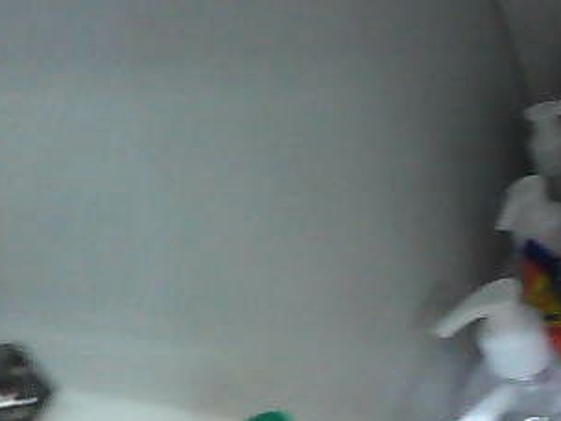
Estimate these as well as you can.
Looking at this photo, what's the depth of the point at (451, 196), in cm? approx. 44.5 cm
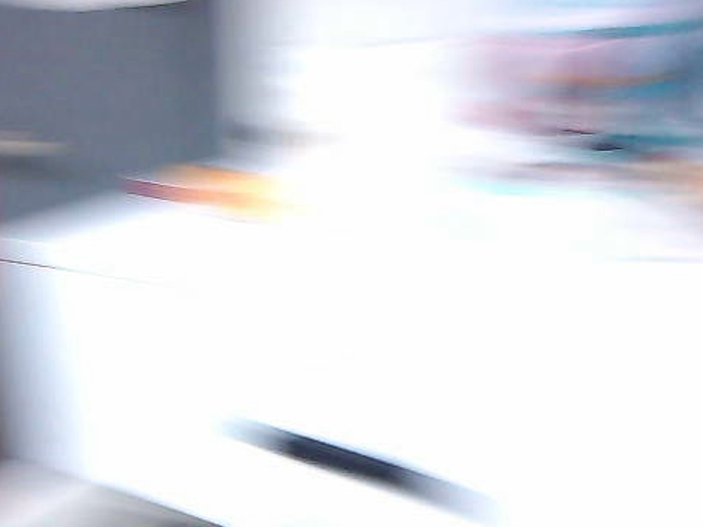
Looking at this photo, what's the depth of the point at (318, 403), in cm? approx. 41.5 cm
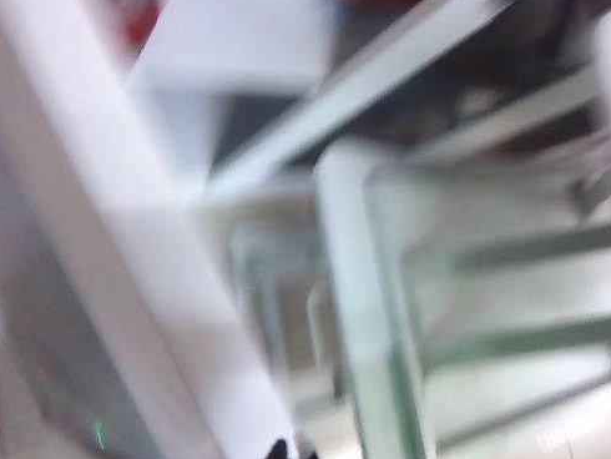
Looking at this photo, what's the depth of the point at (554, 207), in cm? approx. 92.1 cm
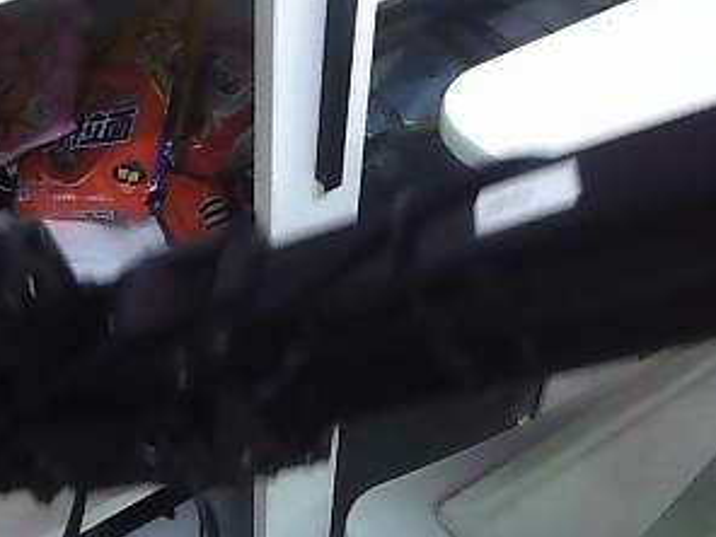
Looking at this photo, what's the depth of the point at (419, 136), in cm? approx. 69.9 cm
